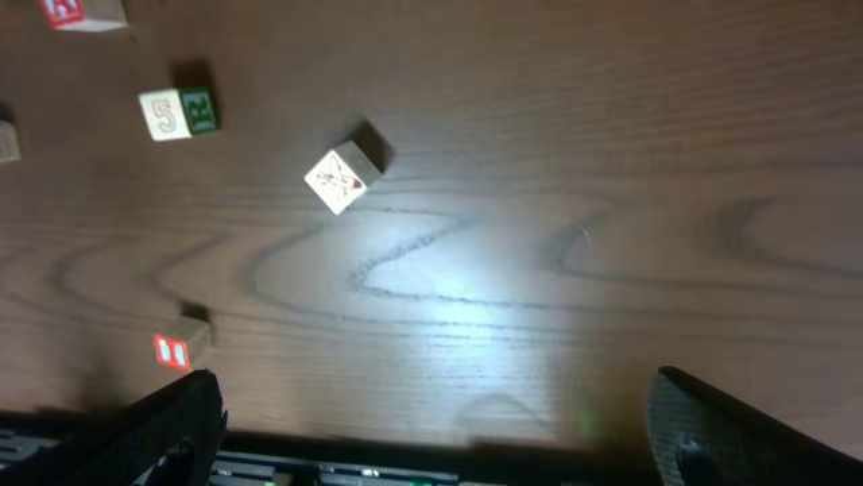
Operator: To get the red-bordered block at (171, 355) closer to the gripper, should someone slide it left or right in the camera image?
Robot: Right.
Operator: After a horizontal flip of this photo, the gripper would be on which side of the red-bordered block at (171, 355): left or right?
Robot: Left.
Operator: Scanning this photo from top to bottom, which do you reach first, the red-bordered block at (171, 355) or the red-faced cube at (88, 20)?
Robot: The red-faced cube.
